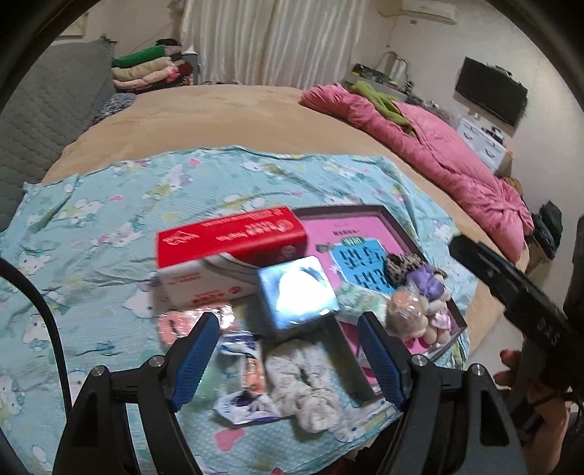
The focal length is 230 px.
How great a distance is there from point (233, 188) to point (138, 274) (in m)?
0.26

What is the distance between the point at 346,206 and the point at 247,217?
0.722 feet

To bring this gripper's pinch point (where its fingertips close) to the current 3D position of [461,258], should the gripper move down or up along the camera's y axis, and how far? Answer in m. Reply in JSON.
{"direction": "up", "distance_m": 0.033}

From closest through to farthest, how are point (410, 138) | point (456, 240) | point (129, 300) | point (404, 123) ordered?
point (456, 240) < point (129, 300) < point (410, 138) < point (404, 123)

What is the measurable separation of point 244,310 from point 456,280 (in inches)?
16.99

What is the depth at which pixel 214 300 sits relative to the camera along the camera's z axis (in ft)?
0.88

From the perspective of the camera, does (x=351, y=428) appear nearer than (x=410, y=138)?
Yes

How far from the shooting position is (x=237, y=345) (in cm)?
22.8

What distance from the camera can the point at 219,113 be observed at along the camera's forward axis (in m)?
0.75

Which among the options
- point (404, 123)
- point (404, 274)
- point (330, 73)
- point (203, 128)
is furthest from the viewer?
point (330, 73)

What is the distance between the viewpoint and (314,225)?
15.27 inches

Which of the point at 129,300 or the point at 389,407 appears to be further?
the point at 129,300

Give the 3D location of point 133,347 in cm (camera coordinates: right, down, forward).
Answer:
(-18.7, 11.0, 20.5)

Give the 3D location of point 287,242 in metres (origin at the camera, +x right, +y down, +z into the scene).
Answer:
(-0.003, -0.015, 0.256)

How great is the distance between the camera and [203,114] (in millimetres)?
721

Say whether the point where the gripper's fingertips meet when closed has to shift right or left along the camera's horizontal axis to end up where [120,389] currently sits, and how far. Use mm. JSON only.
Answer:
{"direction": "left", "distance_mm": 63}

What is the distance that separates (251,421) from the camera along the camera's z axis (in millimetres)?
178

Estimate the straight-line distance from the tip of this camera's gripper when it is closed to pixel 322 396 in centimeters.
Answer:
13.3

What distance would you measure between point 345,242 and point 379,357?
0.31 m

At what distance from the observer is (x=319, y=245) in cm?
36.5

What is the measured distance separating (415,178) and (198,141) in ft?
2.37

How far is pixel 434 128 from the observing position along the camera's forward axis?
816 mm

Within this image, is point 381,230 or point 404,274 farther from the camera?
point 381,230

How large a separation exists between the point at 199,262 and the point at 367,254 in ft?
0.91

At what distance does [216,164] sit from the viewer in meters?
0.49

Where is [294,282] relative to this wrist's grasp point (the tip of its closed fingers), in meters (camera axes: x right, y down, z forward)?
(0.005, -0.005, 0.112)

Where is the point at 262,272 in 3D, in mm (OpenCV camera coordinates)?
(-30, 18, 244)
